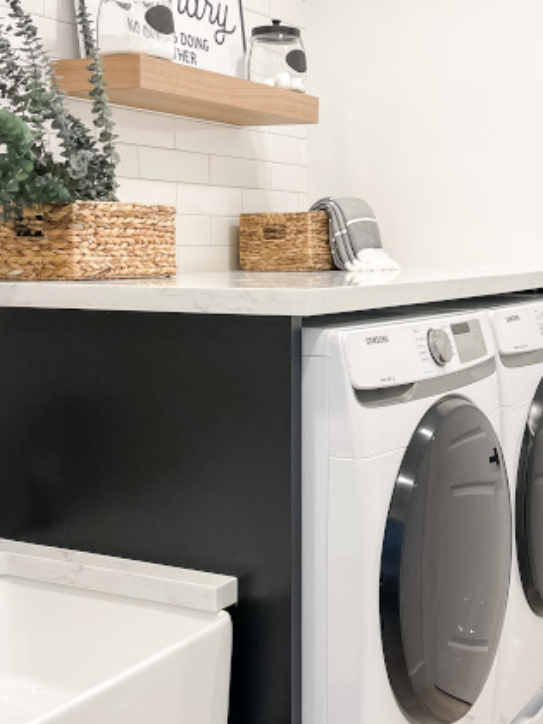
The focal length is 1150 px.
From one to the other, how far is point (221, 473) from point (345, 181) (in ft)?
5.30

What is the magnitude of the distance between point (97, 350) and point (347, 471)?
19.3 inches

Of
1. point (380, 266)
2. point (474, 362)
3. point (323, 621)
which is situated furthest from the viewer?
point (380, 266)

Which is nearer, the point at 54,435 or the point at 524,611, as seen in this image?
the point at 54,435

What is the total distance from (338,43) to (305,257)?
78 cm

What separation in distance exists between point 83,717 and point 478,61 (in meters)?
2.15

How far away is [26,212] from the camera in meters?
2.03

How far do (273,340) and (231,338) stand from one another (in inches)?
3.1

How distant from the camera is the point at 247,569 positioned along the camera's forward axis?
1785 millimetres

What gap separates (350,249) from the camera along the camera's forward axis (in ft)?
9.06

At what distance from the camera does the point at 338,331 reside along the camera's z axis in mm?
1706

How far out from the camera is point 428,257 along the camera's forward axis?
3.13m

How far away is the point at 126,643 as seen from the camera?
5.96 feet

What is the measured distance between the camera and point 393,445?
1.77 m

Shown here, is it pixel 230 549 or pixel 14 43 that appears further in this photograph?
pixel 14 43

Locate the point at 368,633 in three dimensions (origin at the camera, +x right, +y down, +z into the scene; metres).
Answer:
(0.15, 0.42, 1.74)

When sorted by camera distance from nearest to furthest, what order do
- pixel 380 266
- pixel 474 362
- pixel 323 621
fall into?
pixel 323 621 < pixel 474 362 < pixel 380 266

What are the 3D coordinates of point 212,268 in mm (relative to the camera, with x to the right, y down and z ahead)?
(-147, -236, 2901)

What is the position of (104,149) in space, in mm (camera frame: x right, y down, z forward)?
(-310, -395, 2148)

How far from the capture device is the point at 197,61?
2715 mm

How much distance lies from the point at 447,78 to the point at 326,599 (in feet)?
5.81

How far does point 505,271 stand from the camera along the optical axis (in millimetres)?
2507

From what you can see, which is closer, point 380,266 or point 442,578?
point 442,578
